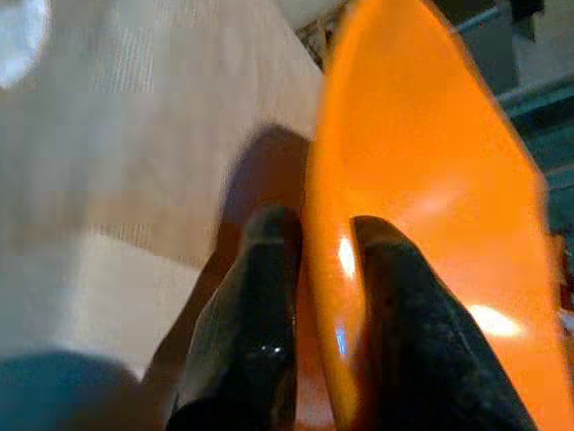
Compare the depth of point column 217, row 42 and point column 231, row 271; which is closer to the camera?
(A) point column 231, row 271 (B) point column 217, row 42
A
Compare the depth of point column 229, row 70 and point column 137, row 346; which is closer to the camera?
(A) point column 137, row 346 (B) point column 229, row 70
A
Compare the depth of point column 71, row 200 and point column 493, row 247; which is closer to the camera?
(A) point column 71, row 200 (B) point column 493, row 247
A
distance camera point column 346, row 320
(A) 4.6 cm (B) 15.5 cm (C) 10.3 cm (D) 6.9 cm
D
